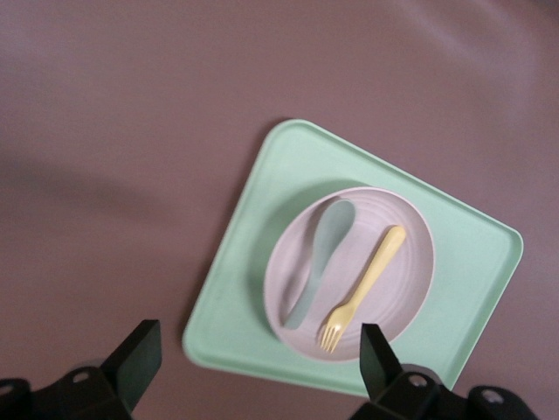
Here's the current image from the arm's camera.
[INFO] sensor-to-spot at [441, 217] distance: 397 mm
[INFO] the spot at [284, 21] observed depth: 301 mm
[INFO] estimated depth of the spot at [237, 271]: 336 mm
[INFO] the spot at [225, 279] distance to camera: 335 mm
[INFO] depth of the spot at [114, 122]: 280 mm
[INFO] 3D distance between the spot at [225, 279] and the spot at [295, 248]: 76 mm
